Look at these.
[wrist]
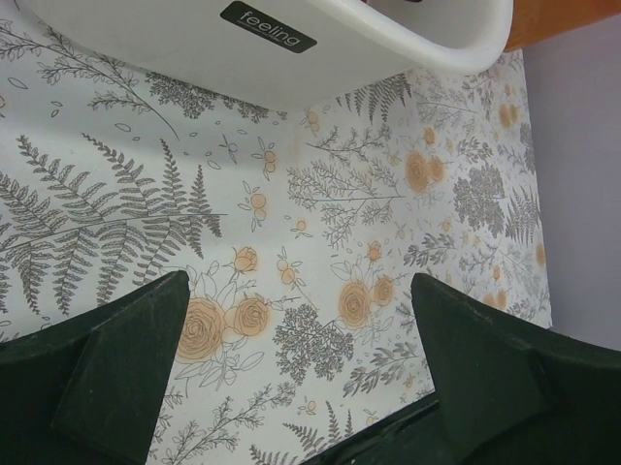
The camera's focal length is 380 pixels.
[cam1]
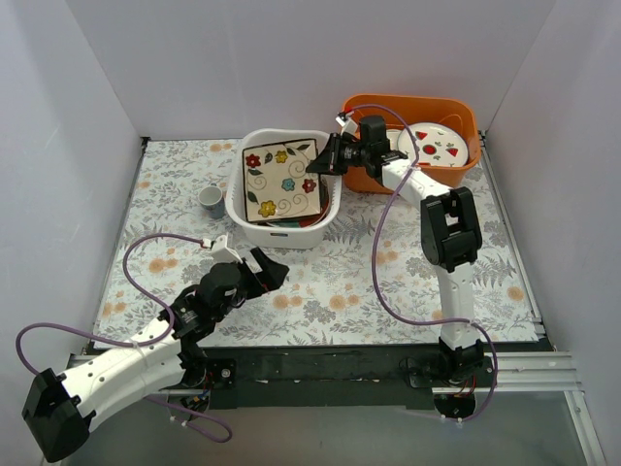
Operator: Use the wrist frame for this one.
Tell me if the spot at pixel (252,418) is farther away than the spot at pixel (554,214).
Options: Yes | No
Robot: No
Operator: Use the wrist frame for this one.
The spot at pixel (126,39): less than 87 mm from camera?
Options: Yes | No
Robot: No
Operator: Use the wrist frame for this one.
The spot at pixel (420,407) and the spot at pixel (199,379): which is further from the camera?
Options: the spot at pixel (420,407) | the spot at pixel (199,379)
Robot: the spot at pixel (420,407)
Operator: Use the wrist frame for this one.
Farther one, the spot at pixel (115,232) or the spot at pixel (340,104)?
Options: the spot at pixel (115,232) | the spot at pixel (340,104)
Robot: the spot at pixel (340,104)
